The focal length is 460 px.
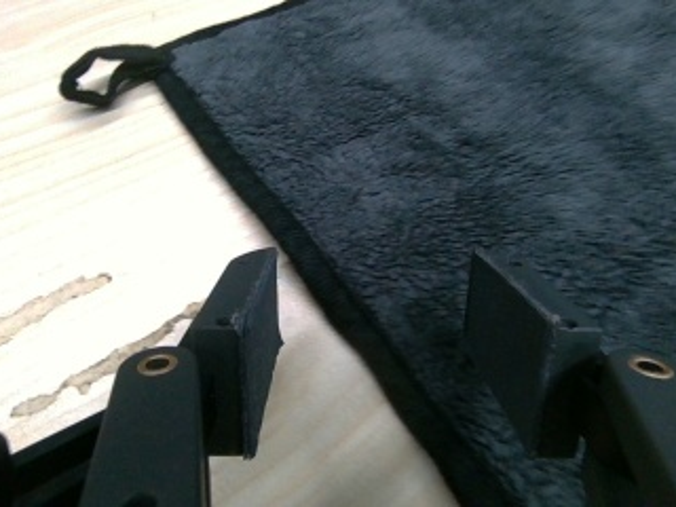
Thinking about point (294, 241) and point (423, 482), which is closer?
point (423, 482)

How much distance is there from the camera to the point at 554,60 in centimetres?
18.0

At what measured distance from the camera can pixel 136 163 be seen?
0.487ft

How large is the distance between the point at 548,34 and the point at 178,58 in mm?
150

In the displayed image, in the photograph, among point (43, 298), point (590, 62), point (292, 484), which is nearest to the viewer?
point (292, 484)

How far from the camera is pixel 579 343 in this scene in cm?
6.8

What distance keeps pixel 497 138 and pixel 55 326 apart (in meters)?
0.146

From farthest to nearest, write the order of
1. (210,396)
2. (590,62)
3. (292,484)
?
1. (590,62)
2. (292,484)
3. (210,396)

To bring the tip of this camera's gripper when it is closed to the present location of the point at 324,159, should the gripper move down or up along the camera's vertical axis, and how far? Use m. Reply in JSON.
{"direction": "up", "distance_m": 0.038}

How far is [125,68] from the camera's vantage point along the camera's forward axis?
16.7 centimetres

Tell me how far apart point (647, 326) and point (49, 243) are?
167 mm

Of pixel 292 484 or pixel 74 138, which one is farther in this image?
pixel 74 138

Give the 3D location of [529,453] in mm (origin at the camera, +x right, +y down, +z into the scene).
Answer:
(31, 32, 74)

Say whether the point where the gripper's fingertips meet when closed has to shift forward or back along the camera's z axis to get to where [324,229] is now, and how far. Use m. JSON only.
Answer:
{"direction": "forward", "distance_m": 0.022}

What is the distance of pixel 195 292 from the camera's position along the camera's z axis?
125 mm

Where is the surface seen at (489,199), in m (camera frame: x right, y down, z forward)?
(0.047, -0.017, 0.142)

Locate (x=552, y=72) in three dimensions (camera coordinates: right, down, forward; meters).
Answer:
(0.082, -0.069, 0.176)

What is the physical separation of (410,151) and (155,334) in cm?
9.7

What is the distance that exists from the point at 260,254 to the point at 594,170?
4.59 inches

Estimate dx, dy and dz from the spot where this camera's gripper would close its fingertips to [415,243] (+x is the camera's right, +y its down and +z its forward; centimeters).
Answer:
(1.4, -1.0, 2.0)

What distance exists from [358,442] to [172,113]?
0.413ft

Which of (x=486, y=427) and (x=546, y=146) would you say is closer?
(x=486, y=427)

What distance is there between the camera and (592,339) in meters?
0.068

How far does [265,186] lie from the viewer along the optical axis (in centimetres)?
14.4

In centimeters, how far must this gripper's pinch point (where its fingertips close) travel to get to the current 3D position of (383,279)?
1.4

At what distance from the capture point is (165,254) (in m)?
0.131

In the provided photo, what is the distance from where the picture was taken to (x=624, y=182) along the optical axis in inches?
5.78
